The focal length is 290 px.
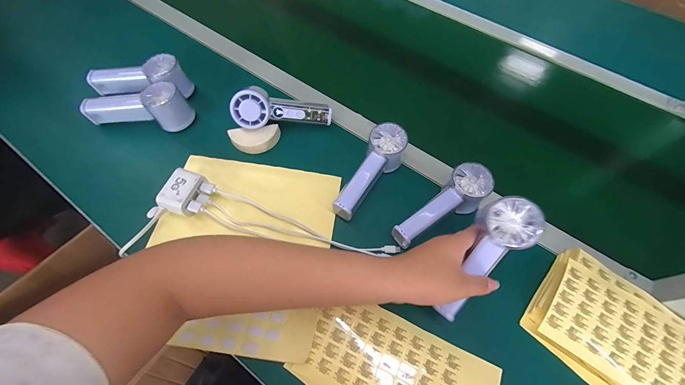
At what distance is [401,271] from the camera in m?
0.28

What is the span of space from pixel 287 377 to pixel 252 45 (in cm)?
170.7

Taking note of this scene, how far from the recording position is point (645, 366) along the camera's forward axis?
314 mm

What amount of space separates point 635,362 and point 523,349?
0.343 feet

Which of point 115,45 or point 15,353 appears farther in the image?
point 115,45

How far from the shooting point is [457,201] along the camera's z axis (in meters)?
0.39

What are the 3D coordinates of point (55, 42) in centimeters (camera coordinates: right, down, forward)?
(-74.9, -39.2, 75.2)

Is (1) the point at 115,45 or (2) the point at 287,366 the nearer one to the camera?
(2) the point at 287,366

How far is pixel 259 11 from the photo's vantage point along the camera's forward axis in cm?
151.8

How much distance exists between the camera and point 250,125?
44.6cm

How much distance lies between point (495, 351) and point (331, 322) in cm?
21.9

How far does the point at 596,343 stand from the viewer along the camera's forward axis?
1.070ft

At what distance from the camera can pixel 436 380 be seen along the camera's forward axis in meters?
0.32

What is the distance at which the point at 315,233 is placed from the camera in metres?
0.39

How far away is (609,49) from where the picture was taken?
0.86 meters

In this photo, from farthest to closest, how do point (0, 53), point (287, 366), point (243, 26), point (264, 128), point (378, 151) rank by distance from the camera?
point (243, 26) → point (0, 53) → point (264, 128) → point (378, 151) → point (287, 366)

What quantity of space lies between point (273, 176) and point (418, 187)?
0.23 metres

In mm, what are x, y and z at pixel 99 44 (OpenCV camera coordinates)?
(-728, -444, 863)

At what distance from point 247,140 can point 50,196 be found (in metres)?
0.60

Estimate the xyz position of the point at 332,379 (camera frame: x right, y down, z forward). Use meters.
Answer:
(-0.012, 0.205, 0.316)

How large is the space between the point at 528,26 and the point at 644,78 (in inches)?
13.87

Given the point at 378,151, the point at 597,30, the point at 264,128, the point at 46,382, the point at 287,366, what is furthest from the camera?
the point at 597,30

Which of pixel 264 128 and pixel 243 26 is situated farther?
pixel 243 26
